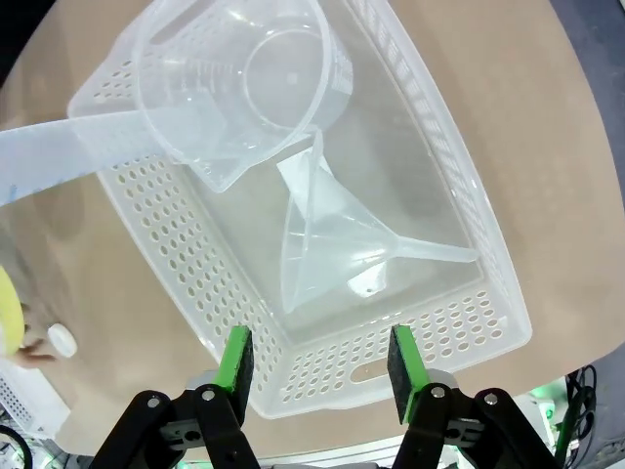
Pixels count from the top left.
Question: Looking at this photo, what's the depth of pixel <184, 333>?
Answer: Close to 35.1 cm.

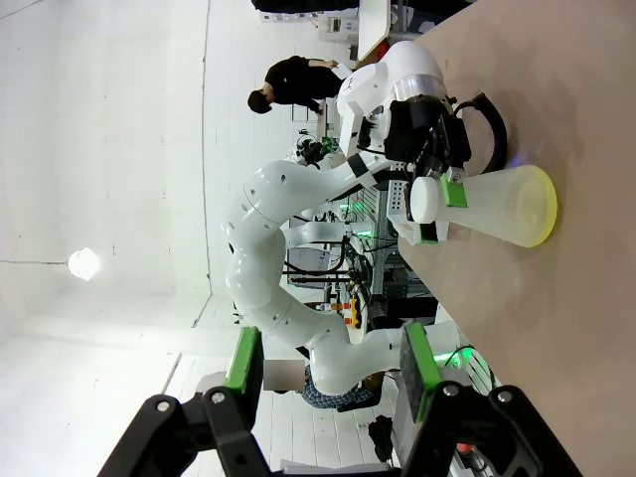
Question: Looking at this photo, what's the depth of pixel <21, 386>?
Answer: Close to 271.3 cm.

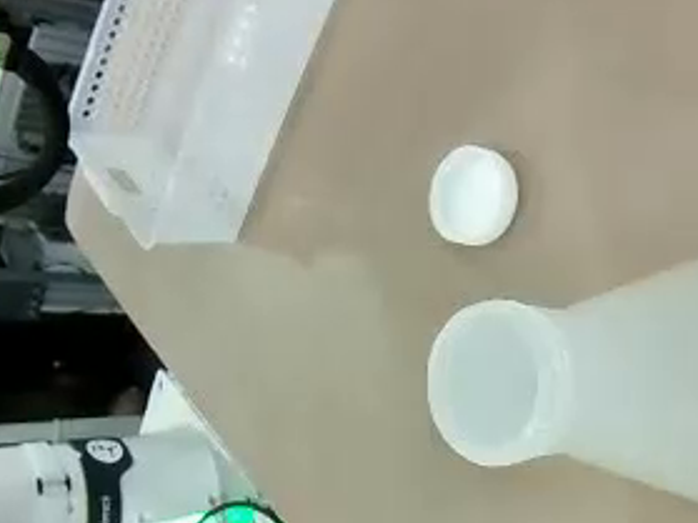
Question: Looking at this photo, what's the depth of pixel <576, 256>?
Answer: Close to 43.4 cm.

